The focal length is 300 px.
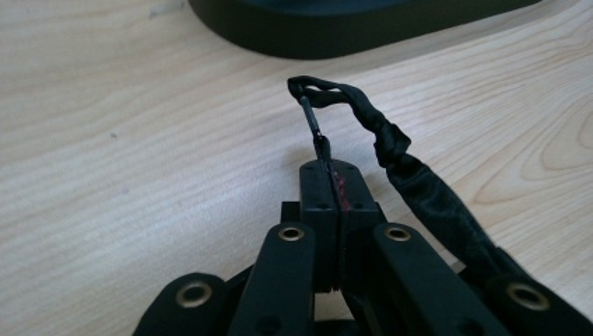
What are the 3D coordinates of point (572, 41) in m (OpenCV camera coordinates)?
(0.182, -0.083, 0.198)

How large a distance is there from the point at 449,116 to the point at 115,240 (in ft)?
0.562

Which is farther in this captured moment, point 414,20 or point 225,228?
point 414,20

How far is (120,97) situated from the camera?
15.3cm

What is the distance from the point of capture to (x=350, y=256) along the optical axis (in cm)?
8.2

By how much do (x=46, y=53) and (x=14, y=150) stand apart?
60 mm

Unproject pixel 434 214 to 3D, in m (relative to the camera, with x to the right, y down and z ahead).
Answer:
(0.043, 0.015, 0.094)

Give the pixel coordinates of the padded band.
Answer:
[425, 203]

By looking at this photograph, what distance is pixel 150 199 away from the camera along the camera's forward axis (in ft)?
0.428

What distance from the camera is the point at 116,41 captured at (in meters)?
0.170

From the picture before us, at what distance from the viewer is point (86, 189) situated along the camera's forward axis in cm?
13.1

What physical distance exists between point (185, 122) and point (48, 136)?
62mm

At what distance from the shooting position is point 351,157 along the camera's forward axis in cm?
14.7

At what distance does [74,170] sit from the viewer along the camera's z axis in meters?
0.134

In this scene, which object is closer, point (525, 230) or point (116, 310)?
point (116, 310)

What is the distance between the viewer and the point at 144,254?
12.0 centimetres

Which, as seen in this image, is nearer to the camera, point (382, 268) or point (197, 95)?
point (382, 268)

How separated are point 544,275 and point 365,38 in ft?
0.466
